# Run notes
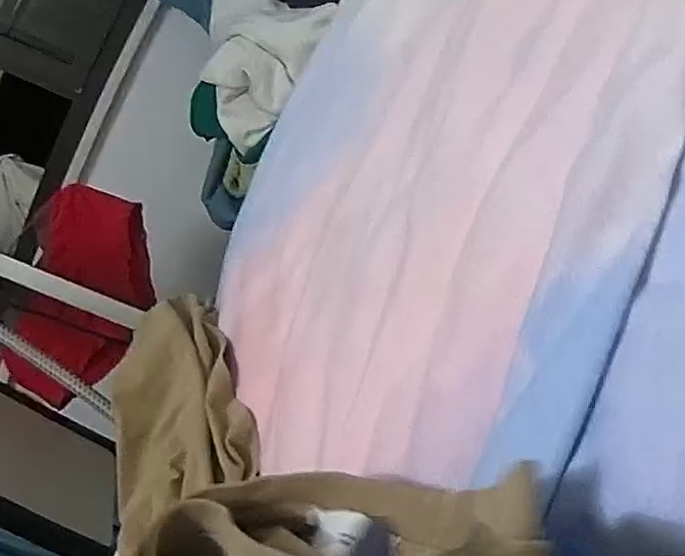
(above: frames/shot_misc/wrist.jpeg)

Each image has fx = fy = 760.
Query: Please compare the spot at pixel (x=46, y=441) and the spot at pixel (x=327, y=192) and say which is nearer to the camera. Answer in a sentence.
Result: The spot at pixel (x=327, y=192) is closer.
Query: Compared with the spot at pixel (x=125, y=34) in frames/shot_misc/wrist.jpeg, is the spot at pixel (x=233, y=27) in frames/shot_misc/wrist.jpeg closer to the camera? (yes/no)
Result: Yes.
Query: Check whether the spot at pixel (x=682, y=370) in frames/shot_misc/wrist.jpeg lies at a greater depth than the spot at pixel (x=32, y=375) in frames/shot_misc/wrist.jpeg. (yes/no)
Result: No.
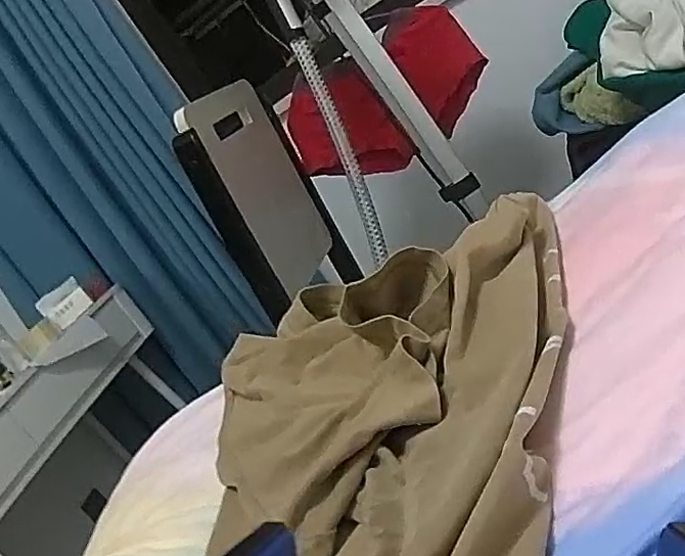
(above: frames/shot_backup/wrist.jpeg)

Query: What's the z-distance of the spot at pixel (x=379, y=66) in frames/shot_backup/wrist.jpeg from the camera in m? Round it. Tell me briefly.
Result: Estimated at 1.2 meters.
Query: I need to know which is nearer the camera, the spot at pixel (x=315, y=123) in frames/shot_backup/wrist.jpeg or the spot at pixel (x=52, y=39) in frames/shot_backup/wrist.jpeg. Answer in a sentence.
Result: The spot at pixel (x=315, y=123) in frames/shot_backup/wrist.jpeg is closest.
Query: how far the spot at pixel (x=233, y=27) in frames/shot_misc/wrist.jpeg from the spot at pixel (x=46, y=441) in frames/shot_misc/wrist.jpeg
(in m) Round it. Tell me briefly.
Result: 0.7 meters
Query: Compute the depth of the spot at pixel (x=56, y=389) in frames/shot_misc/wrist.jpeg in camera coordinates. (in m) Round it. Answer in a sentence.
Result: The depth is 1.3 meters.
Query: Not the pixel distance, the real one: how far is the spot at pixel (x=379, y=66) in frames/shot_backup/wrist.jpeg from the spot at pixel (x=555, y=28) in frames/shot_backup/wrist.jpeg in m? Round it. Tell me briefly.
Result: Straight line: 0.6 meters.
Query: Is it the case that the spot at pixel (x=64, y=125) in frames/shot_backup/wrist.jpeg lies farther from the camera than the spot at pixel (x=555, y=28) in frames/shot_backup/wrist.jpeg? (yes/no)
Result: Yes.
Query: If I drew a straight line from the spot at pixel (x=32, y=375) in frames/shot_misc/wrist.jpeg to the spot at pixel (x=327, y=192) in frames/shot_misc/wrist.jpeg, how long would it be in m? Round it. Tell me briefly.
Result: ~1.1 meters
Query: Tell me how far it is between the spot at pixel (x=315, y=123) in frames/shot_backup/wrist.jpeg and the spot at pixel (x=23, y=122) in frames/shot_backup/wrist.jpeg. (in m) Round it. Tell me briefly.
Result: Roughly 1.1 meters in a straight line.
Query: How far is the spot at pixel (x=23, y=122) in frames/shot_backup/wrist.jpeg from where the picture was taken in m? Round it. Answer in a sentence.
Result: I'd say 2.1 meters.
